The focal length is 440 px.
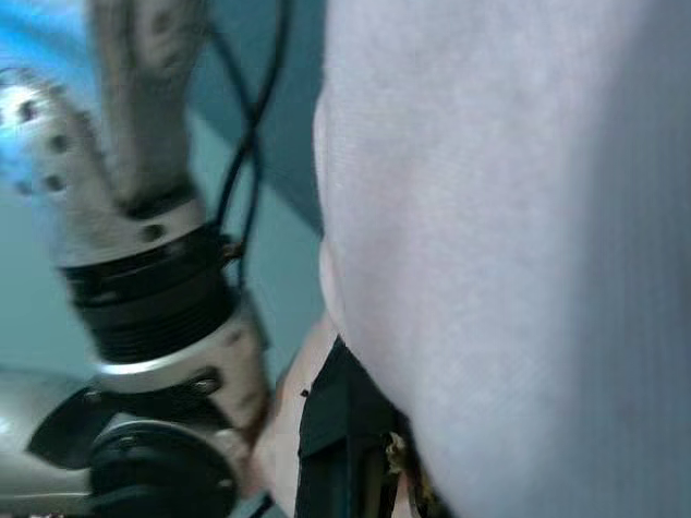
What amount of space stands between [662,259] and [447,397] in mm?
31

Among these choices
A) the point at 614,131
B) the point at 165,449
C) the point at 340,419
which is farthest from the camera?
the point at 165,449

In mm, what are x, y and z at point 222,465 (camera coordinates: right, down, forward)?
(-51, 85, 184)

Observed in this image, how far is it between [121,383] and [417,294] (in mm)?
153

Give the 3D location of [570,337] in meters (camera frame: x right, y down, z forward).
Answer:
(0.026, 0.009, 0.050)

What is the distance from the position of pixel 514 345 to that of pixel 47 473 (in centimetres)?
21.1

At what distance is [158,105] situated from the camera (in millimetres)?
156

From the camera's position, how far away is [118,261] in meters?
0.156

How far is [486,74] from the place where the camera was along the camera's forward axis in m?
0.063

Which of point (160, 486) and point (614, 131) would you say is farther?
point (160, 486)

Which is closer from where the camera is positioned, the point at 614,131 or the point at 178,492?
the point at 614,131

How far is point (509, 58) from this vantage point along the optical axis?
0.061m

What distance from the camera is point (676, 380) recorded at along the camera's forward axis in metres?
0.047

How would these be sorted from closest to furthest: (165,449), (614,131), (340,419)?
(614,131), (340,419), (165,449)

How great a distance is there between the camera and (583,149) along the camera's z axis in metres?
0.047

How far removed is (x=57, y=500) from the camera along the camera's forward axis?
0.189 metres

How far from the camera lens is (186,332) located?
0.542 ft

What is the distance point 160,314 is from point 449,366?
130mm

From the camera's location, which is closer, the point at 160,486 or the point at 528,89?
the point at 528,89

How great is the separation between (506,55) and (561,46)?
14mm

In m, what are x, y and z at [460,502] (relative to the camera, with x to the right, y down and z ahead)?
(0.017, 0.036, 0.066)

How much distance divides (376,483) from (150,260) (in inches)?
4.73

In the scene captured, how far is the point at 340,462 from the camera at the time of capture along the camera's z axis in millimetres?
69
